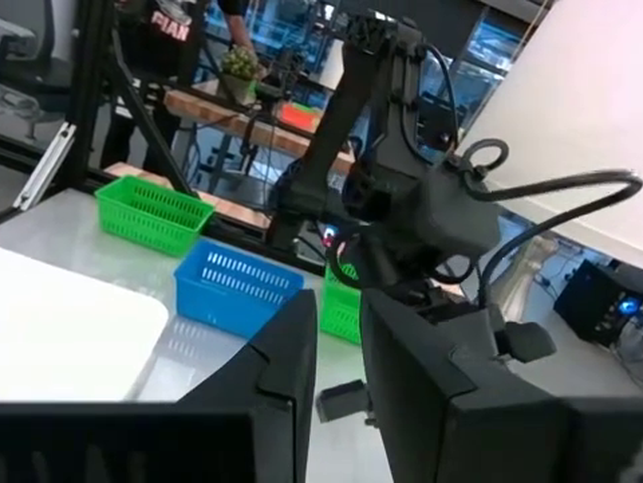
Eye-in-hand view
### The spot at pixel column 543, row 260 is how far from the camera?
48.6 cm.

### The spot at pixel column 189, row 305 is how far from the camera?
51.8 cm.

### The spot at pixel column 173, row 236 is how far from the camera?
62.8 cm.

### The spot at pixel column 83, row 55 is how far from the camera?
63.7 cm.

